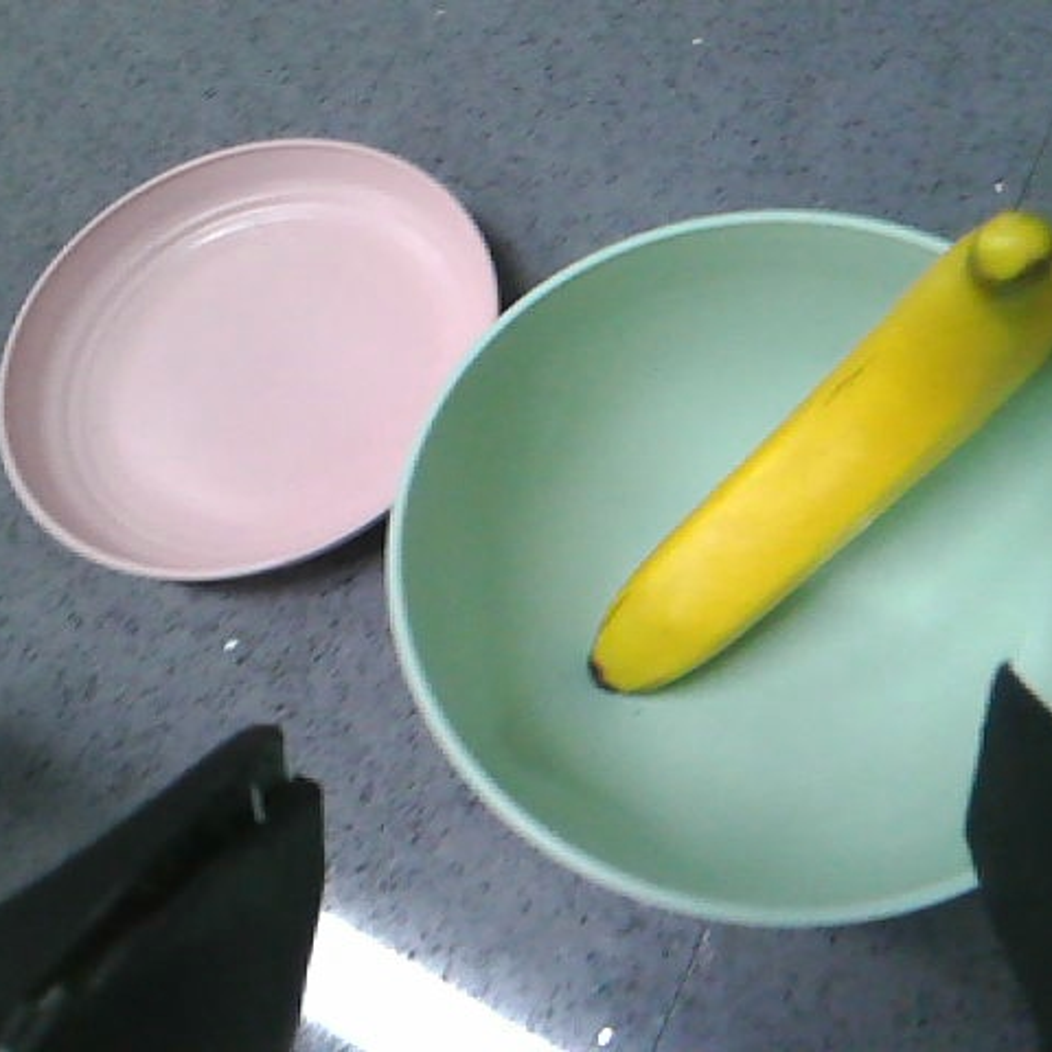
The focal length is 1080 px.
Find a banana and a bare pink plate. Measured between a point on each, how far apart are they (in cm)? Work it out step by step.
Banana: pixel (985, 316), depth: about 25.4 cm
Bare pink plate: pixel (235, 351), depth: about 43.1 cm
Gap in the image plane: about 23.8 cm
Depth gap = 43.1 - 25.4 = 17.7 cm
Distance = sqrt(gap in the image plane^2 + depth gap^2) = sqrt(23.8^2 + 17.7^2) = 29.7 cm
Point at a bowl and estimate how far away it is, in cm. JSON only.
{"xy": [785, 790], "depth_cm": 30.1}
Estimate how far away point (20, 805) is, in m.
0.370
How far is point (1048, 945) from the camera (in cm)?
9.7
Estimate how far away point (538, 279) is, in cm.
42.8
